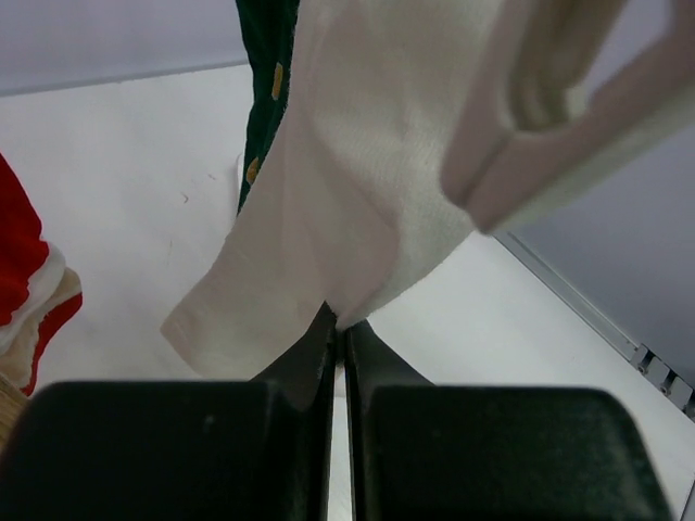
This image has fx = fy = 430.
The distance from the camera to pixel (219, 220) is 41 cm.
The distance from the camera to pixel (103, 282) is 34 cm.
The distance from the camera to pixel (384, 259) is 11 cm.
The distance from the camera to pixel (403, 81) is 9 cm.
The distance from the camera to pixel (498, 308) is 45 cm.
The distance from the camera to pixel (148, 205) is 40 cm.
